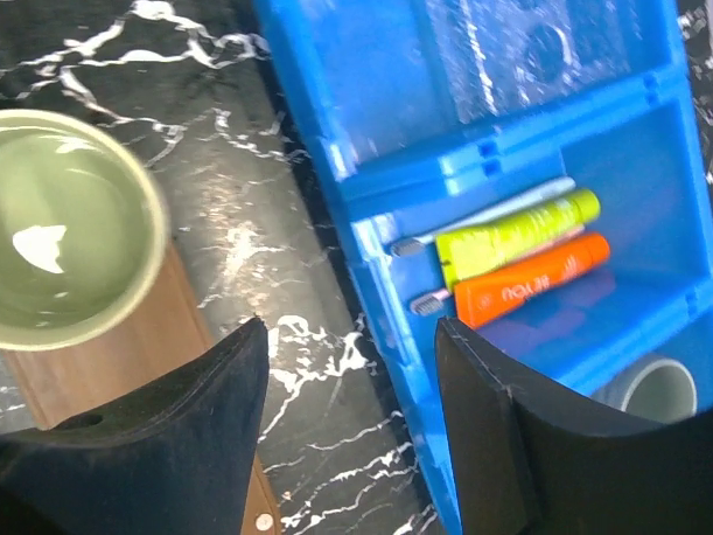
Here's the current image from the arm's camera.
Measured along the approach axis, the fingertips are short of the green mug by 9.5 cm.
To center on the green mug, the arm must translate left.
